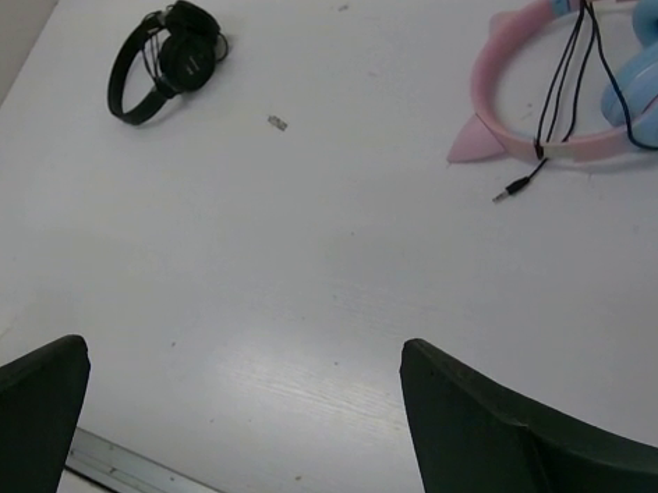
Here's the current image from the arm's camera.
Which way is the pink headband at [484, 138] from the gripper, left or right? Looks like right.
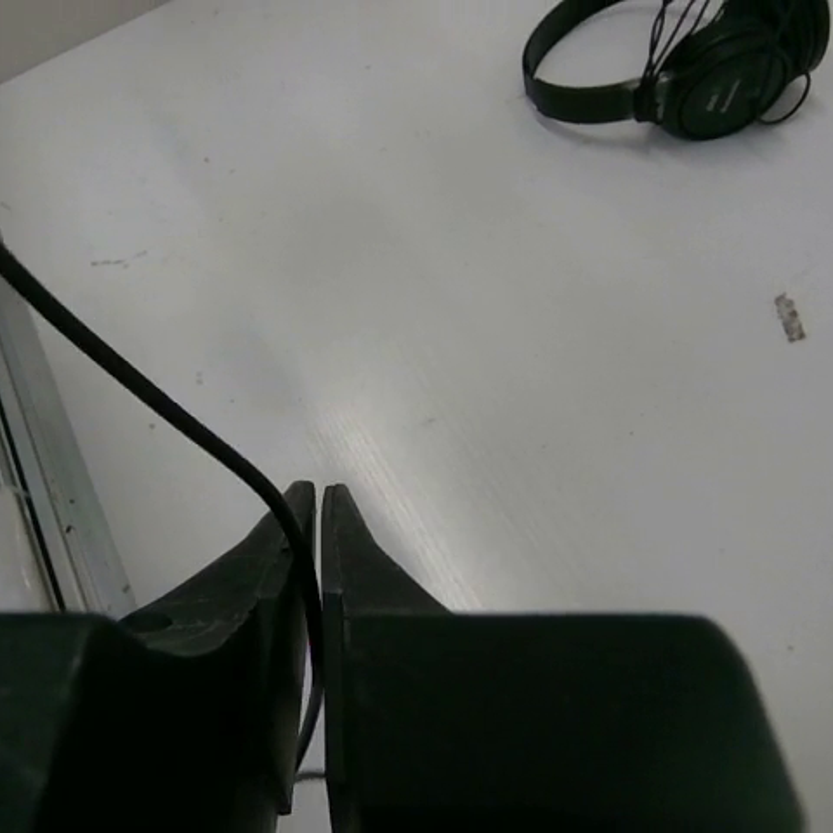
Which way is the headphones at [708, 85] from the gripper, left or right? Looks like right.
